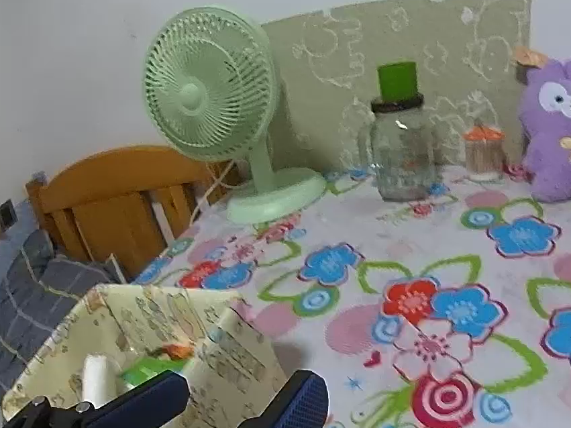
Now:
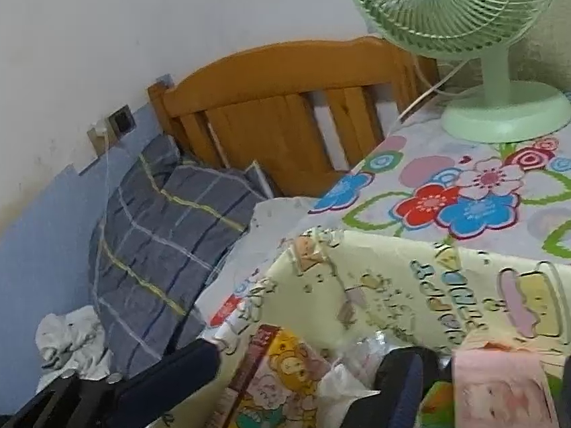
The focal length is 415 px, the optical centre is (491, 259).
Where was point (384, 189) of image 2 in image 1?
[176, 267]
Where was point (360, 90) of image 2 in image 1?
[181, 187]
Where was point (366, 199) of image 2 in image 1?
[163, 276]
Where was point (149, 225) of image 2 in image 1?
[31, 313]
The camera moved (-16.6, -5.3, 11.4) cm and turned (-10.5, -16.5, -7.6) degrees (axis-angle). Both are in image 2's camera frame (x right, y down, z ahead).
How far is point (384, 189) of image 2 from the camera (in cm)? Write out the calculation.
Match in image 1: (176, 267)
Lens distortion: too large to triangulate
Depth ≈ 42.1 cm
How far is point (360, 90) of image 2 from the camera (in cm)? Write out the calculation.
Match in image 1: (181, 187)
Lens distortion: too large to triangulate
Depth ≈ 66.2 cm
